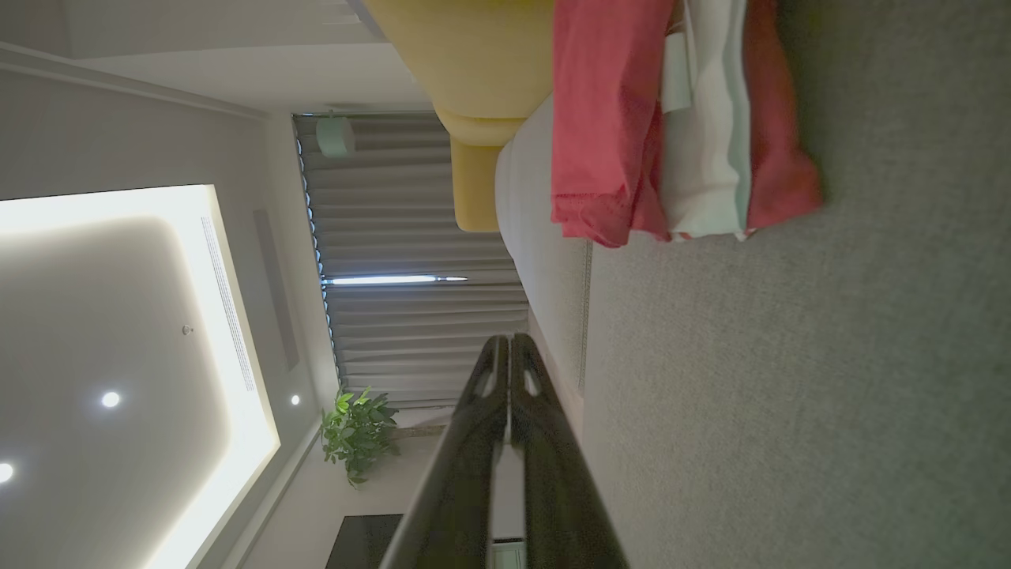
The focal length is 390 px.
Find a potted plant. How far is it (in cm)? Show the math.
Pixel: (359, 423)
Opposite edges: (324, 459), (389, 407)
Size in pixels = sqrt((389 - 324)^2 + (459 - 407)^2) = 83 px
True size ≈ 76.1 cm
Distance from the camera = focal length * true size / size in pixels = 390 * 76.1 / 83 = 357.6 cm
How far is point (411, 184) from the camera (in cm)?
350.5
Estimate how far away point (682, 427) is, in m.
0.210
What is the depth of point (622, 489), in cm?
29.7
